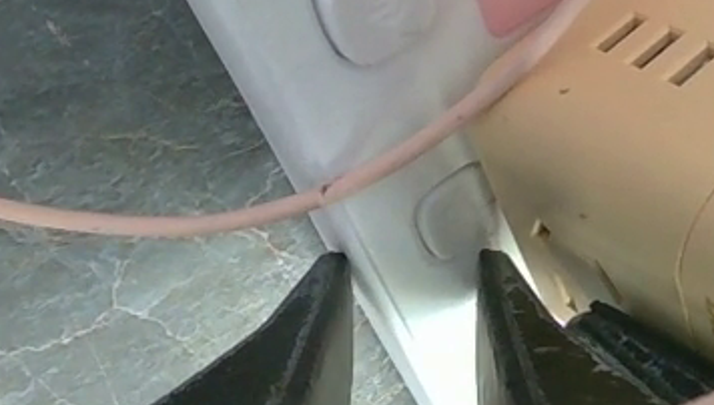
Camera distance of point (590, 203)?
It's 10.7 centimeters away.
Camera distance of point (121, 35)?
It's 13.2 centimeters away.
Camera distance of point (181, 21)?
It's 13.5 centimeters away.
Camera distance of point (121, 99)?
It's 13.7 centimeters away.
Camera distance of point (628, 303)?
It's 11.2 centimeters away.
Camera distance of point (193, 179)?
It's 15.0 centimeters away.
